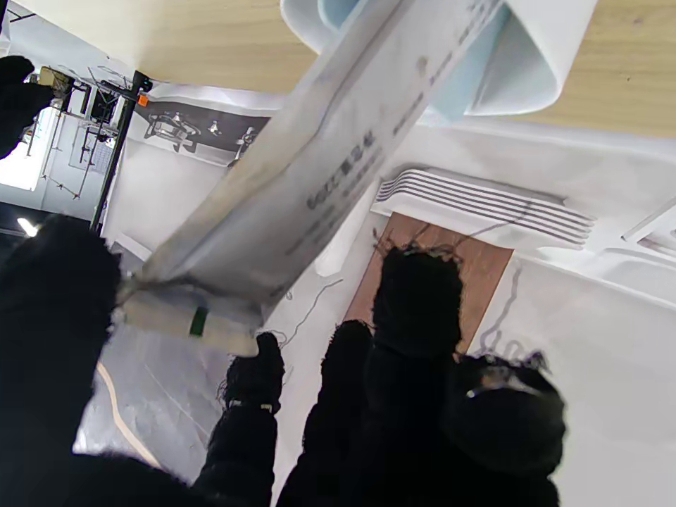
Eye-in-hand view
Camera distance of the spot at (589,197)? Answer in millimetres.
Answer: ~419 mm.
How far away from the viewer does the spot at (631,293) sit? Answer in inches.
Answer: ~16 in.
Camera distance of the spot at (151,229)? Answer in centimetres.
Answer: ~89 cm.
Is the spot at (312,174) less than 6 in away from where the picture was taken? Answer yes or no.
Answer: Yes.
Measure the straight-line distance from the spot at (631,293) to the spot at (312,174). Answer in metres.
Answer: ~0.42 m.
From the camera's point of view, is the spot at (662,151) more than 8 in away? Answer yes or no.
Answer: Yes.
